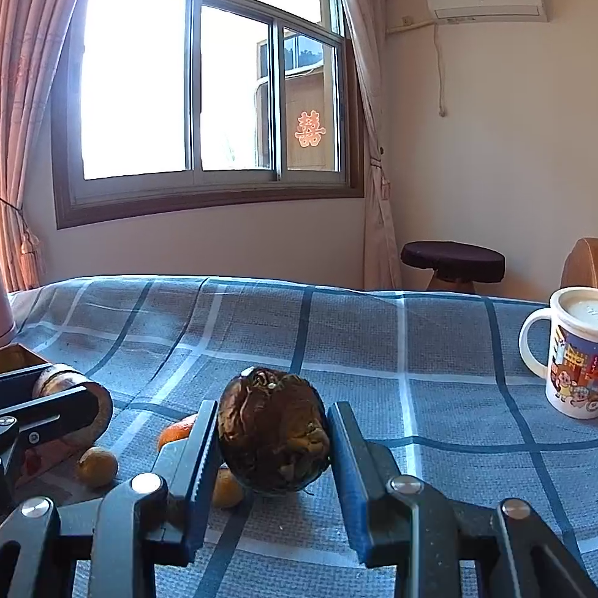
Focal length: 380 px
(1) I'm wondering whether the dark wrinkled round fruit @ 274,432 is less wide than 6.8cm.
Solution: yep
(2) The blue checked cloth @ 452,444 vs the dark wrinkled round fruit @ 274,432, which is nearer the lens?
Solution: the dark wrinkled round fruit
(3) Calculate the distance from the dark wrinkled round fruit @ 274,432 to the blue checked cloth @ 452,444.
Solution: 20.8cm
